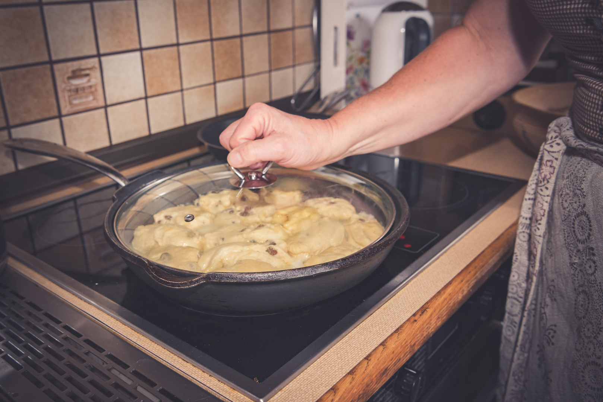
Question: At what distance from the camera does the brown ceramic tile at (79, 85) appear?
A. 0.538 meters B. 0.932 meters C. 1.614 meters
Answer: B

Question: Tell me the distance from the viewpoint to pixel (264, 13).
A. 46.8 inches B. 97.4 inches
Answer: A

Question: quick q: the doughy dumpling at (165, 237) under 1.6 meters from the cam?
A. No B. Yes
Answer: B

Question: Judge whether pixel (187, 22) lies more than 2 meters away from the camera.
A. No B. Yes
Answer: A

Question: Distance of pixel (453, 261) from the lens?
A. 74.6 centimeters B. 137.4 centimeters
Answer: A

